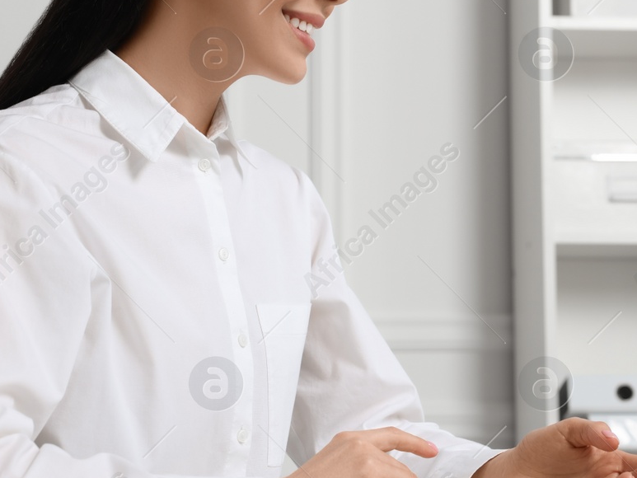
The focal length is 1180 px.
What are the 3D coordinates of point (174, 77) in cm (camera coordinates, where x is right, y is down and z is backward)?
(-17, -19, -137)

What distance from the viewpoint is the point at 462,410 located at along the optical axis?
95.4 inches

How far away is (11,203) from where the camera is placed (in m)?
1.06

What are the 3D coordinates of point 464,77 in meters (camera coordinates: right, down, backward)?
(0.31, -0.34, -2.49)

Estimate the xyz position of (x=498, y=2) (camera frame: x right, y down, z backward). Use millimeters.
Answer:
(386, -510, -2504)

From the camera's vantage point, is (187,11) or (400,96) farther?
(400,96)

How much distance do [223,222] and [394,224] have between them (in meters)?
1.19

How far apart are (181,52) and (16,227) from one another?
40 cm

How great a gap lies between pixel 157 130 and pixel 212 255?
15cm

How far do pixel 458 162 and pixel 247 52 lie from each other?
1176mm

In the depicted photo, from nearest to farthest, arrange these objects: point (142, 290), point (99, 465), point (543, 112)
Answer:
point (99, 465)
point (142, 290)
point (543, 112)

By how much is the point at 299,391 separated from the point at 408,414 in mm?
133

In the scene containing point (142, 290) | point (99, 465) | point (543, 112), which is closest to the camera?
point (99, 465)

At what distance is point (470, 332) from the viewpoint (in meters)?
2.44

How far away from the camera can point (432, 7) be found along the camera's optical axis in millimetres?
2498

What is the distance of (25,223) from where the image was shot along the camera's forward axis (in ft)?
3.47

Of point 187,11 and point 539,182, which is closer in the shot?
point 187,11

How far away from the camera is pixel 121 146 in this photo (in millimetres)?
1262

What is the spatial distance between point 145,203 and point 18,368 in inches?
12.5

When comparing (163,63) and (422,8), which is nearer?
(163,63)

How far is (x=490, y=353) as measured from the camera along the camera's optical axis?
2442 millimetres

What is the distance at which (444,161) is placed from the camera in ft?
8.13

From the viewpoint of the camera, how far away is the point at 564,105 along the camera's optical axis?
2.48 m
